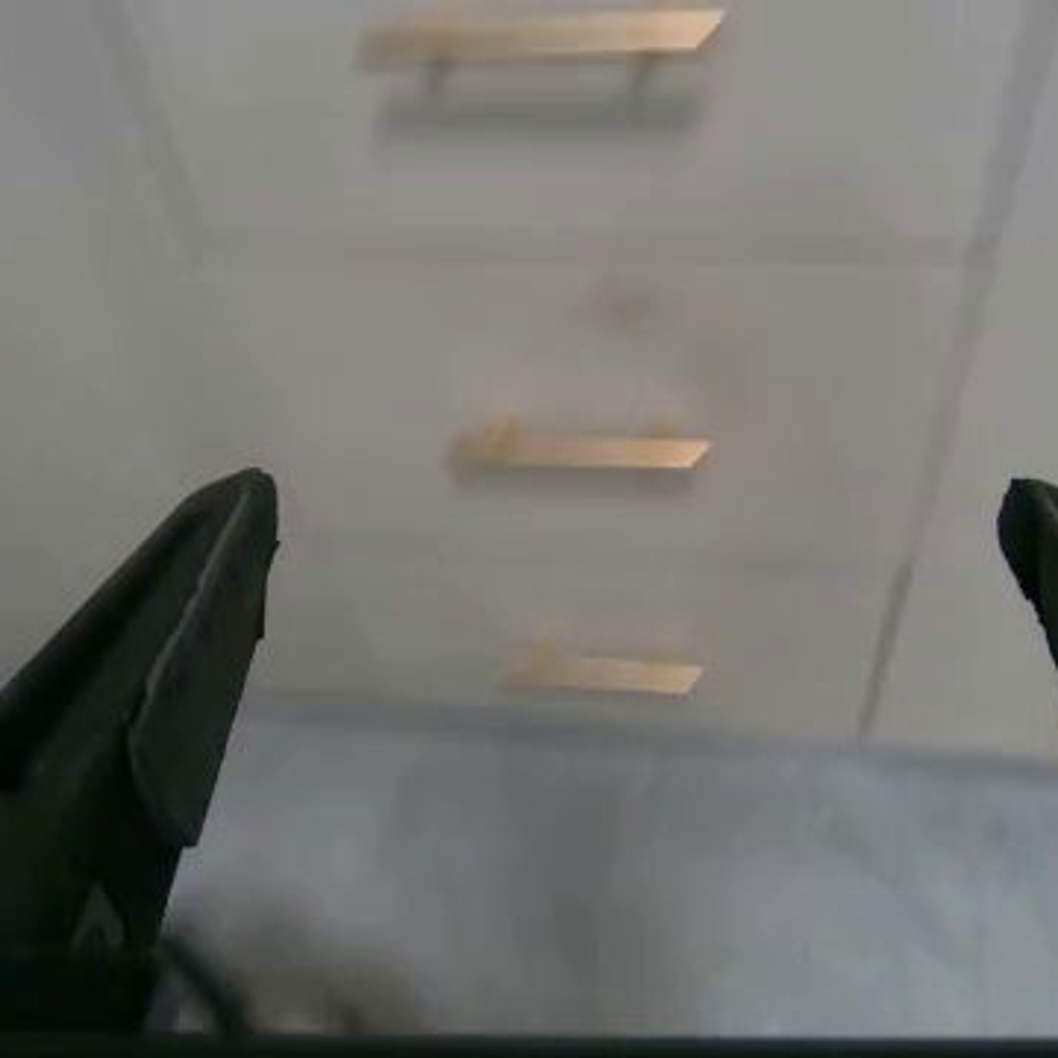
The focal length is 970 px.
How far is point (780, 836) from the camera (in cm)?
78.4
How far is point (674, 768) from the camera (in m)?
0.834
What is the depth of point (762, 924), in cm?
73.7
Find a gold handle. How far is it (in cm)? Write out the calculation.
Position in the image: (515, 451)
Opposite edges: (457, 441), (700, 456)
Size in pixels = √((700 − 457)² + (456 − 441)²) = 243 px
True size ≈ 15.0 cm
Depth = focal length × true size / size in pixels = 970 × 15.0 / 243 = 59.9 cm
